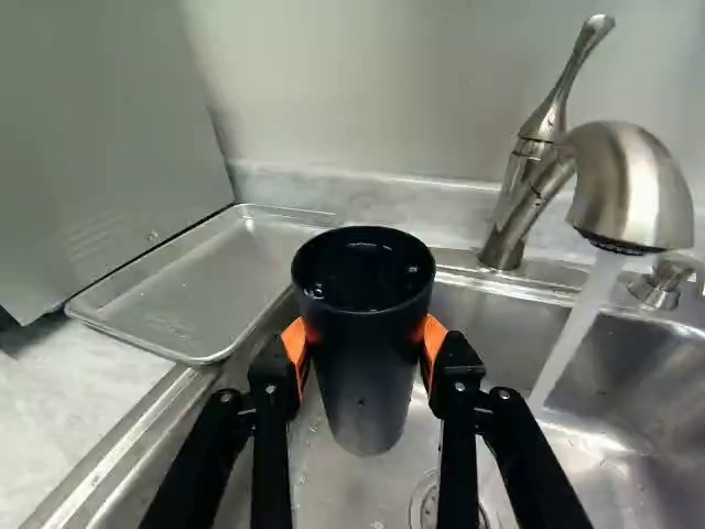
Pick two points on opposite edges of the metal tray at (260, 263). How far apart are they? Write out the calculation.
Physical size ≈ 33.5 cm
Endpoints: (124, 340), (337, 221)
Size in pixels = sqrt((337 - 124)^2 + (340 - 221)^2) = 244 px
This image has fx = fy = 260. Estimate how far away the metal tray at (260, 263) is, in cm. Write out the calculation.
Distance from the camera = focal length * physical size / size in pixels = 260 * 33.5 / 244 = 35.7 cm
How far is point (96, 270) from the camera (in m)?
0.322
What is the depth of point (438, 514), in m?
0.079
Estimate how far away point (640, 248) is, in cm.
11.9
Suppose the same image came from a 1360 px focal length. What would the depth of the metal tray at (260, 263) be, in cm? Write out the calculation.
Distance from the camera = focal length * physical size / size in pixels = 1360 * 33.5 / 244 = 186.7 cm
